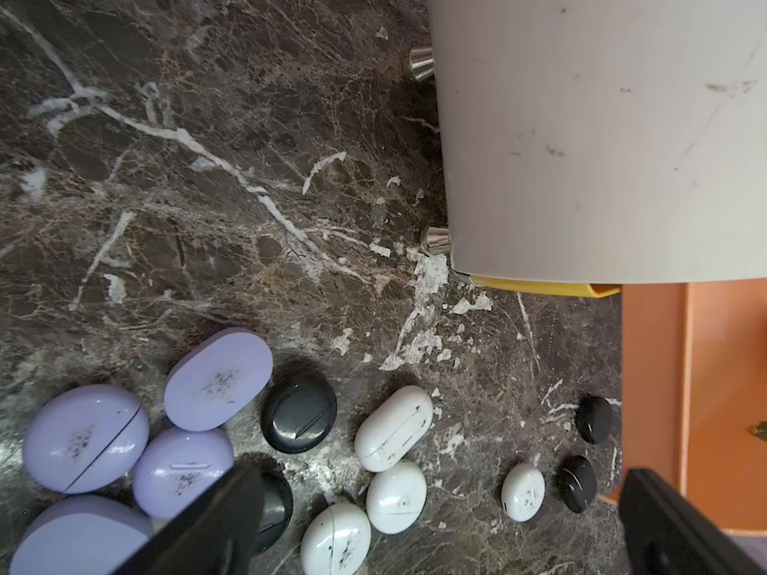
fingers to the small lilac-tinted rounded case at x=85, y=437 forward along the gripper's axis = 7.8 cm
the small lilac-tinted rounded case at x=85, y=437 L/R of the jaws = left
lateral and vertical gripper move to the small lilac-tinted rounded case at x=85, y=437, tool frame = left by 17.5 cm and down by 7.4 cm
